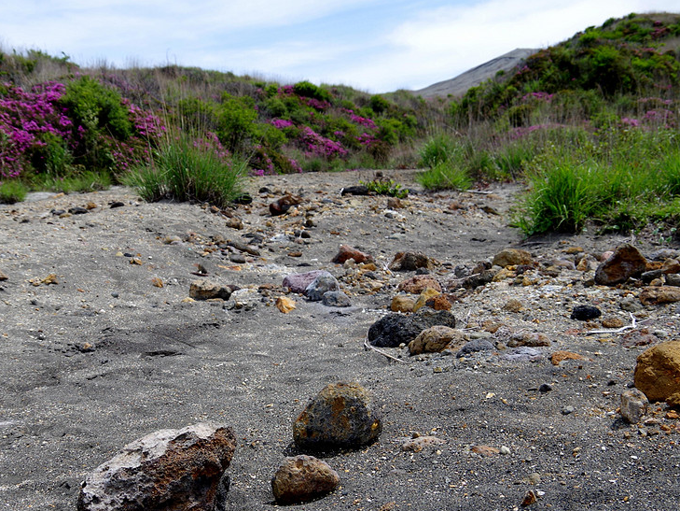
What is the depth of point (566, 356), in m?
2.453
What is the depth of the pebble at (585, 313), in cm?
309.8
